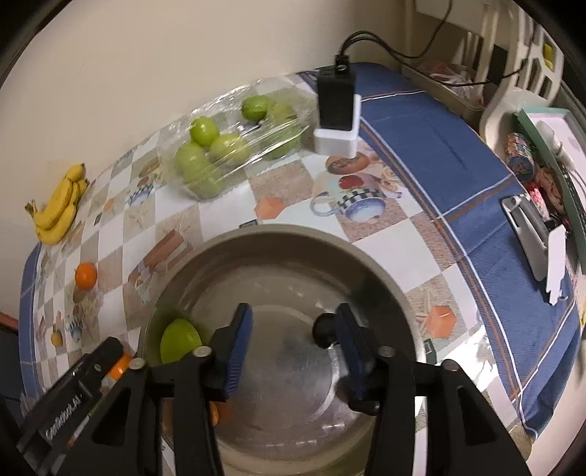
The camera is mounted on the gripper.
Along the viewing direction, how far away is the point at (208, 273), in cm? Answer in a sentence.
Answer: From where the picture was taken, the point at (208, 273) is about 18.8 cm away.
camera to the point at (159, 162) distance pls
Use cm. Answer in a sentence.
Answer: The camera is separated from the point at (159, 162) by 30.4 cm.
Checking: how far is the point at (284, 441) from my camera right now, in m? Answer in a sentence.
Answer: The point at (284, 441) lies at roughly 0.140 m from the camera.
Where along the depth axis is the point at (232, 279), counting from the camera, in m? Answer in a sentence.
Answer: Along the camera's viewing axis, the point at (232, 279) is 0.196 m out.
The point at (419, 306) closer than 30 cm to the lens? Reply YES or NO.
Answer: YES
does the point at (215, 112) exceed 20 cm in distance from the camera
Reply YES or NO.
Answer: YES
